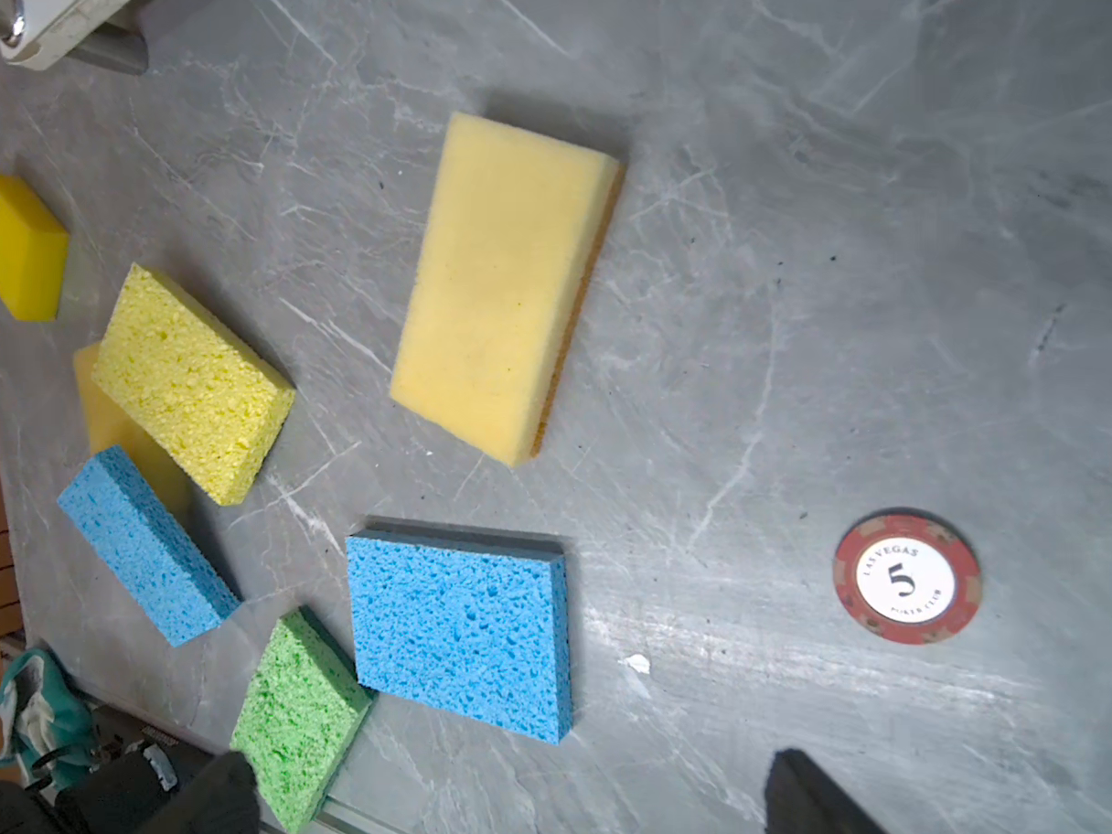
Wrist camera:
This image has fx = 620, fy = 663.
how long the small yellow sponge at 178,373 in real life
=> 12.3 centimetres.
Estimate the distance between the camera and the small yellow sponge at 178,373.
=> 35.0 centimetres.
